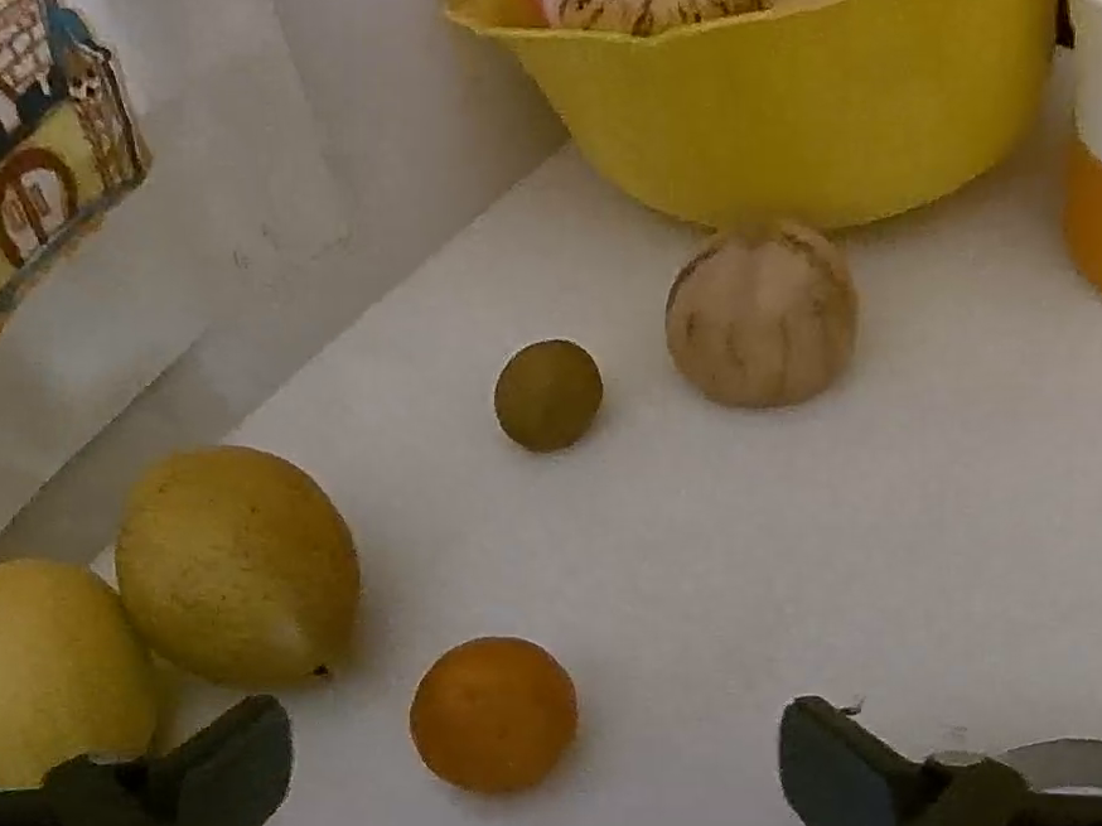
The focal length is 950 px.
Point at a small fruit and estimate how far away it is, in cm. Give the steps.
Position in the image: (498, 706)
Edge pixels: (410, 717), (576, 717)
Size in the image = 576 − 410 = 166 px
Real size ≈ 3.3 cm
Depth = focal length × real size ÷ size in the image = 950 × 3.3 ÷ 166 = 18.9 cm
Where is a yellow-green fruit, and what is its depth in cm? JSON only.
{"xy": [43, 672], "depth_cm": 18.2}
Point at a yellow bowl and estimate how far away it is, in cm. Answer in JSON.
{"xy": [855, 109], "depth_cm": 21.6}
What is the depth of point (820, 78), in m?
0.206
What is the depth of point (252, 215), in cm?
27.7
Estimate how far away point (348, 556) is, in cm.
20.8
